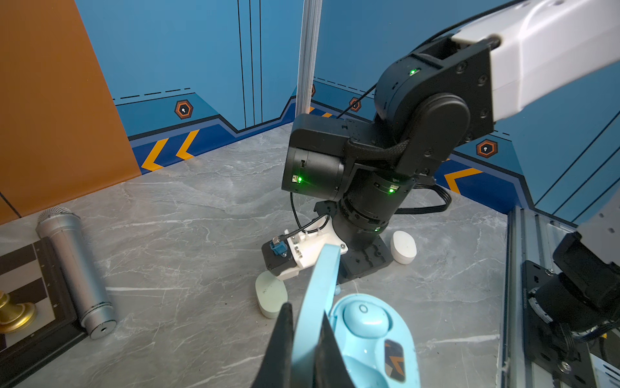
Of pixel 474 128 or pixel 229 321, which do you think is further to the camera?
pixel 229 321

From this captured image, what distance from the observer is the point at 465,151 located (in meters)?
0.614

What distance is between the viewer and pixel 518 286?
400 mm

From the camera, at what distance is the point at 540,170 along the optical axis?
0.539 m

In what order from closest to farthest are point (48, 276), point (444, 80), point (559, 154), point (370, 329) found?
point (370, 329)
point (444, 80)
point (48, 276)
point (559, 154)

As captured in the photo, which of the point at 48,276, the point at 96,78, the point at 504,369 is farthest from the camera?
the point at 96,78

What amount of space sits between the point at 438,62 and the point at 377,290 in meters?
0.310

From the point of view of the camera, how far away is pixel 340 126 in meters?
0.196

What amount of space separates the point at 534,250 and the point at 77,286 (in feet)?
2.612

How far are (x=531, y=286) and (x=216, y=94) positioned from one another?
31.01 inches

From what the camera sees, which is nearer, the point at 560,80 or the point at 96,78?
the point at 560,80

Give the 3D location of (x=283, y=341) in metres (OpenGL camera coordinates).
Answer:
(-0.009, -0.045, -0.071)

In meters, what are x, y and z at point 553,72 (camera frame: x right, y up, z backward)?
(0.161, 0.075, -0.149)

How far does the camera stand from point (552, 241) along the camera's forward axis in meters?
0.505

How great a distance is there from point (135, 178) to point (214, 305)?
14.48 inches

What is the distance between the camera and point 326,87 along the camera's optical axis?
0.794m

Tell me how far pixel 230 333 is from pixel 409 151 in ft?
0.962

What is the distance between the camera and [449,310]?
351mm

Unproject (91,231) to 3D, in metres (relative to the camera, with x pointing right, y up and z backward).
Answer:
(-0.382, -0.061, -0.366)

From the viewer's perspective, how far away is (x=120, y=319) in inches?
10.89

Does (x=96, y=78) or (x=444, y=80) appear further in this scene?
(x=96, y=78)

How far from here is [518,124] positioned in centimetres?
52.8

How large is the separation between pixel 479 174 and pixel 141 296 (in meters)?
0.792
